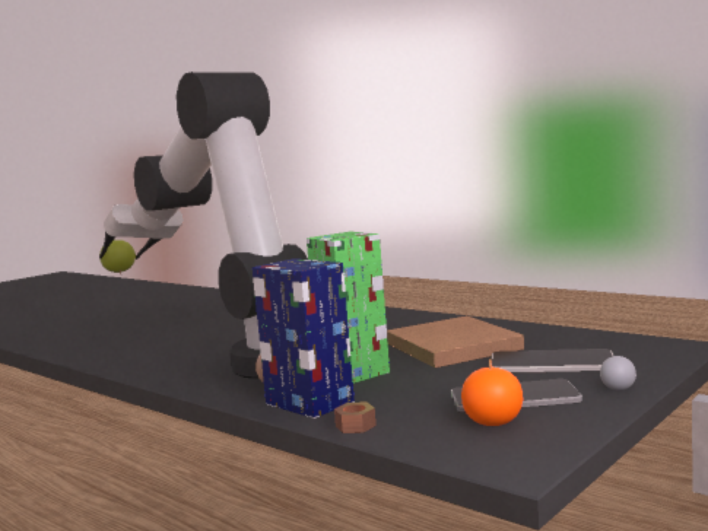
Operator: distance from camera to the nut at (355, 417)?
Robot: It's 78 centimeters away.
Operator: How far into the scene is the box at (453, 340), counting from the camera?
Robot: The depth is 104 centimeters.
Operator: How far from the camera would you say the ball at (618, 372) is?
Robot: 83 centimeters, roughly.
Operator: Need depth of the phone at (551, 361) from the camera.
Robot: Approximately 95 centimeters.
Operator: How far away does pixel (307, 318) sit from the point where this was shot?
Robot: 82 centimeters or so.
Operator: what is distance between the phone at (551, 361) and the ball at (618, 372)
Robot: roughly 13 centimeters
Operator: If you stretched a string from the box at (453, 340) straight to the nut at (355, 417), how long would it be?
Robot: My estimate is 30 centimeters.
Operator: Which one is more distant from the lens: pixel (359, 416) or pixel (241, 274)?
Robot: Pixel (241, 274) lies farther out.
